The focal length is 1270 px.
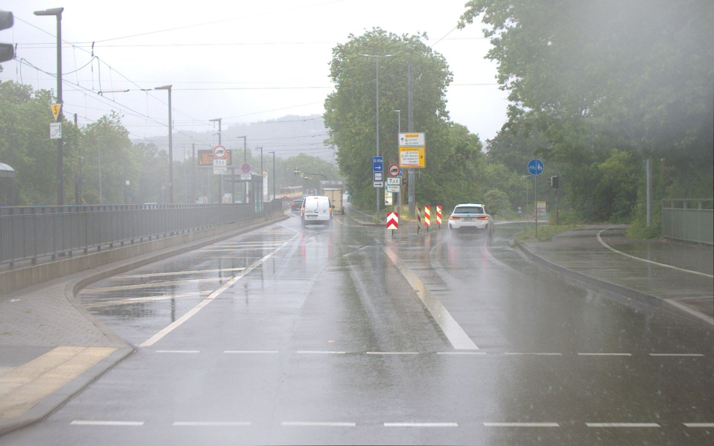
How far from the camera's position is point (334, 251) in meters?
70.6

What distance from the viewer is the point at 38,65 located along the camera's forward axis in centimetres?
1068

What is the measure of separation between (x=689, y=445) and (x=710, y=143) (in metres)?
31.8

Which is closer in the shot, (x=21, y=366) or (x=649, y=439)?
(x=649, y=439)

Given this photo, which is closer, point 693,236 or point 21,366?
point 21,366

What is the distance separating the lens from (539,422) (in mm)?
8725

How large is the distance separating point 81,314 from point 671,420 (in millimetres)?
8606

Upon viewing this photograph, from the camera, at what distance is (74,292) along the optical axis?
62.0ft

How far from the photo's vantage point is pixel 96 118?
35.2 ft

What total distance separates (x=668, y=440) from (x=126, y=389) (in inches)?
170

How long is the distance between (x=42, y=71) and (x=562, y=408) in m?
5.05

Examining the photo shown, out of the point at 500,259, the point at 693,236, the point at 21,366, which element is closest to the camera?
the point at 21,366

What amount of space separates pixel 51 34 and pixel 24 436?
381 centimetres

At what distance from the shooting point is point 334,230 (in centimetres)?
7044

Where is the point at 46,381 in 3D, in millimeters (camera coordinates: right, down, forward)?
(-2518, 1321, 10399)

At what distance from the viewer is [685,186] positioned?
4180 cm

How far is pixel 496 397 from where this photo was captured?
9.87m

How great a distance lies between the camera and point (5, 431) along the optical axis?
318 inches

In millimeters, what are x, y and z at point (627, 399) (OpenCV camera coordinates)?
(2069, 1368, 9673)

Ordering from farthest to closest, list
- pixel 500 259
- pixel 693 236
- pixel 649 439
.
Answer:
pixel 500 259 → pixel 693 236 → pixel 649 439

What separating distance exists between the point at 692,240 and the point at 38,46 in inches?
1241

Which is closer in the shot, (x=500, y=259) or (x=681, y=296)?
(x=681, y=296)

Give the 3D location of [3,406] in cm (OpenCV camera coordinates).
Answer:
(-251, 133, 910)
